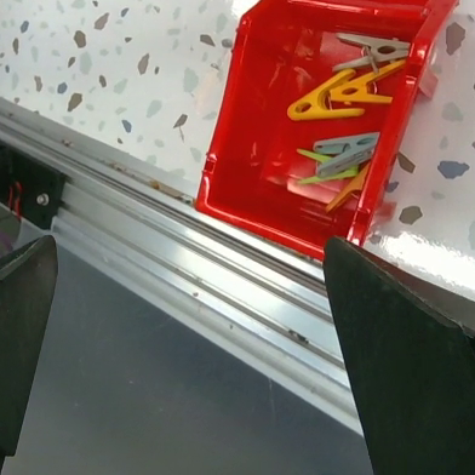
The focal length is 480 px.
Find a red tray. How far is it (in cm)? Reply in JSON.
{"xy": [287, 50], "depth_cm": 36.6}
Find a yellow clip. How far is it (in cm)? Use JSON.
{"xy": [355, 92], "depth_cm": 34.8}
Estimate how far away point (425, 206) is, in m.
0.334
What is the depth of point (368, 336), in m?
0.112
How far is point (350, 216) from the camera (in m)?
0.351
